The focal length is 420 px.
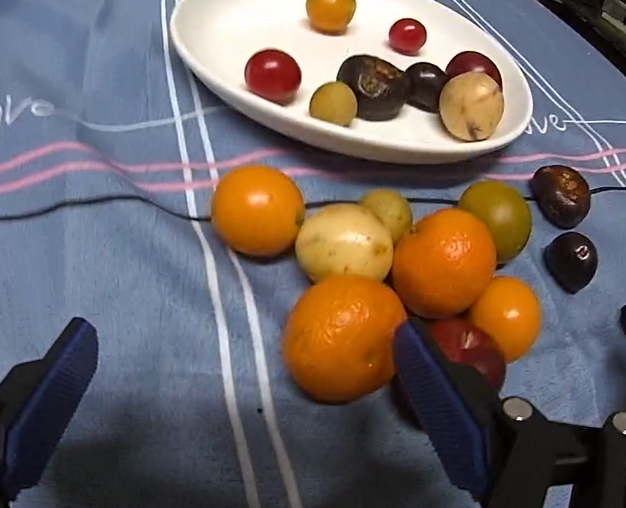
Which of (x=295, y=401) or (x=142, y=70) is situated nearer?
(x=295, y=401)

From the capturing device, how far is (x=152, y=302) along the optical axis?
0.158 m

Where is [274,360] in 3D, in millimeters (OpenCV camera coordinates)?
(-14, 41, 157)

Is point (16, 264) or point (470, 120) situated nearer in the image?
point (16, 264)

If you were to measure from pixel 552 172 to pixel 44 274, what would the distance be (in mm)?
278

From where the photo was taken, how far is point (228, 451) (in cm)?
13.3

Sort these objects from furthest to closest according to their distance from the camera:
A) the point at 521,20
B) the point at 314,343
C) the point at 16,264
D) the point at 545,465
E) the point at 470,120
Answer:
the point at 521,20
the point at 470,120
the point at 16,264
the point at 314,343
the point at 545,465

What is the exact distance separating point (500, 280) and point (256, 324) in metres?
0.101

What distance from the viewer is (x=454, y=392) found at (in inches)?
3.42

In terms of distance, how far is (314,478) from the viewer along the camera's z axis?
0.437 ft

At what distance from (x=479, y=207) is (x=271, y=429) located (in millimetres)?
131

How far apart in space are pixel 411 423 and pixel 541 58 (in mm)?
372

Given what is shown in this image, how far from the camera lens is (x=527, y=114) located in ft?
0.760

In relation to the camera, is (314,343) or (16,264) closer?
(314,343)

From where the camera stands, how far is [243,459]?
0.132 m

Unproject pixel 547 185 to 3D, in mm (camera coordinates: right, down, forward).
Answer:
(143, -36, 224)

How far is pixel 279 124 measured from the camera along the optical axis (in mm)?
193

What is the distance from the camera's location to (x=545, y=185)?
0.739ft

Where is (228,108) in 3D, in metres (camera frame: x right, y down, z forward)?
(-0.046, -0.082, 0.225)

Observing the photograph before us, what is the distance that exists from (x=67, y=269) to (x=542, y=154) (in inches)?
11.59

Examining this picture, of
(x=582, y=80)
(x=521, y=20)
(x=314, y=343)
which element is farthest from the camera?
(x=521, y=20)

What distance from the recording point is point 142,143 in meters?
0.208

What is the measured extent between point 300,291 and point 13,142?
17.2cm
